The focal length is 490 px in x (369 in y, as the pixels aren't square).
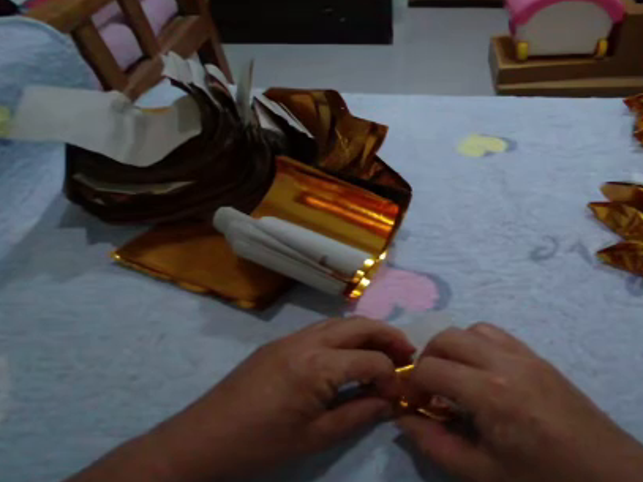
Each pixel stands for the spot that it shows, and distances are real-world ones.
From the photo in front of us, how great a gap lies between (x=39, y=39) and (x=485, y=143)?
0.53 metres

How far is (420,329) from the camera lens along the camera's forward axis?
1.120 feet

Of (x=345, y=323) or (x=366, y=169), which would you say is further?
(x=366, y=169)

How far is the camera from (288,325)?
361mm

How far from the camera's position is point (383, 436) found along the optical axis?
29.8 cm

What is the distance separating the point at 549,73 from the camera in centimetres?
100.2

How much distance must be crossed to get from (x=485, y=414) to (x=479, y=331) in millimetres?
68

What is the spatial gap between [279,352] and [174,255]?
17.5cm

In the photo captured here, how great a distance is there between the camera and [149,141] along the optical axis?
0.43 m

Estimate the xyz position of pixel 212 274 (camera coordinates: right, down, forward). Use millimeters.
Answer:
(-78, 31, 395)

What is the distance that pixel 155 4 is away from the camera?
934 mm

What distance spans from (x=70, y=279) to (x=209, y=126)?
18.7 cm

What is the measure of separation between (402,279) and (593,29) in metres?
0.97

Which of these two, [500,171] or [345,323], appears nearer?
[345,323]

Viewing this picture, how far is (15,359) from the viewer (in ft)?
1.22

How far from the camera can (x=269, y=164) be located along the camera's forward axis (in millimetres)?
410

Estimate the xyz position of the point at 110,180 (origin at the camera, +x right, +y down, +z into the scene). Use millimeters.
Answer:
(-162, -66, 415)

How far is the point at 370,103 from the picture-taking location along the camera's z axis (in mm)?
601

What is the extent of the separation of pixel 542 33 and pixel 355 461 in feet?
3.50

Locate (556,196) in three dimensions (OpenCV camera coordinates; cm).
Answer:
(21.4, -5.3, 41.4)
